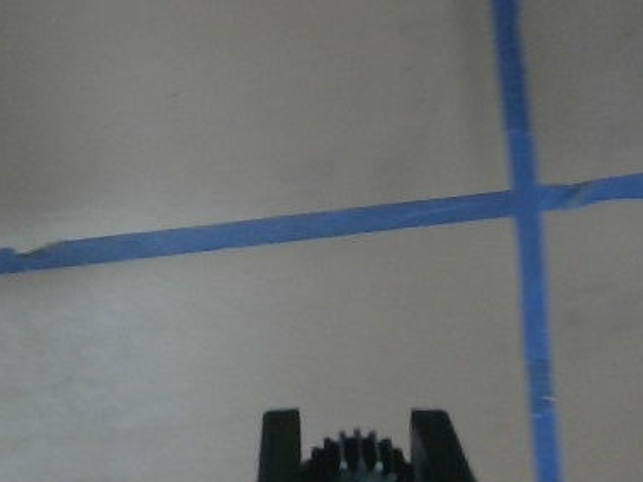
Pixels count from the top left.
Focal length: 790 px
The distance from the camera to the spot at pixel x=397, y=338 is 308 millimetres.
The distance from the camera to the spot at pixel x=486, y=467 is 323 millimetres.
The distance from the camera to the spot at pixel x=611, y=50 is 283 millimetres.
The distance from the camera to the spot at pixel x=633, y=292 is 307 millimetres.
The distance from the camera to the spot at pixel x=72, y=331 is 302 millimetres.
